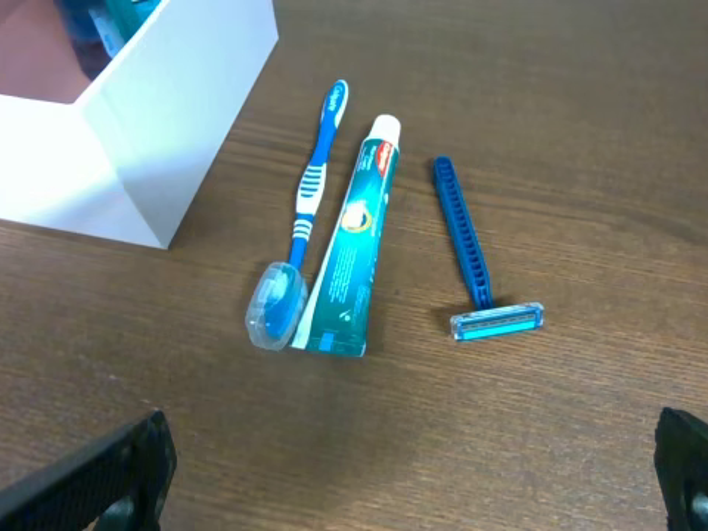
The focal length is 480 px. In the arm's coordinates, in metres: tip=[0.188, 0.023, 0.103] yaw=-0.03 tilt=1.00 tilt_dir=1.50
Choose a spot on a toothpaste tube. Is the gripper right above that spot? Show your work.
Toothpaste tube: at (334, 325)
Where the gripper would land: (386, 504)
Error right in the picture ≈ -0.025 m
Error up in the picture ≈ 0.073 m
Picture right, in the arm's axes = (cos(yaw), sin(yaw)) = (cos(-0.03), sin(-0.03)) = (1.000, -0.030)
Picture up, in the arm's axes = (-sin(yaw), cos(yaw)) = (0.030, 1.000)
Move = error right × picture right + error up × picture up = -0.025 × (1.000, -0.030) + 0.073 × (0.030, 1.000) = (-0.023, 0.074) m
Goal = tip + move = (0.188, 0.023) + (-0.023, 0.074) = (0.165, 0.097) m
Length of the move = √((-0.023)² + 0.074²) = 0.077 m
Lined up (within 0.02 m)? 0.077 ≥ 0.02, so no
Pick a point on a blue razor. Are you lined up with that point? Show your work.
Blue razor: at (490, 322)
Where the gripper would land: (386, 504)
Error right in the picture ≈ 0.046 m
Error up in the picture ≈ 0.073 m
Picture right, in the arm's axes = (cos(yaw), sin(yaw)) = (cos(-0.03), sin(-0.03)) = (1.000, -0.030)
Picture up, in the arm's axes = (-sin(yaw), cos(yaw)) = (0.030, 1.000)
Move = error right × picture right + error up × picture up = 0.046 × (1.000, -0.030) + 0.073 × (0.030, 1.000) = (0.048, 0.072) m
Goal = tip + move = (0.188, 0.023) + (0.048, 0.072) = (0.236, 0.095) m
Length of the move = √(0.048² + 0.072²) = 0.087 m
Lined up (within 0.02 m)? 0.087 ≥ 0.02, so no
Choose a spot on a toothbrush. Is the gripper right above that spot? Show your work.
Toothbrush: at (278, 303)
Where the gripper would land: (386, 504)
Error right in the picture ≈ -0.050 m
Error up in the picture ≈ 0.078 m
Picture right, in the arm's axes = (cos(yaw), sin(yaw)) = (cos(-0.03), sin(-0.03)) = (1.000, -0.030)
Picture up, in the arm's axes = (-sin(yaw), cos(yaw)) = (0.030, 1.000)
Move = error right × picture right + error up × picture up = -0.050 × (1.000, -0.030) + 0.078 × (0.030, 1.000) = (-0.048, 0.080) m
Goal = tip + move = (0.188, 0.023) + (-0.048, 0.080) = (0.140, 0.103) m
Length of the move = √((-0.048)² + 0.080²) = 0.093 m
Lined up (within 0.02 m)? 0.093 ≥ 0.02, so no
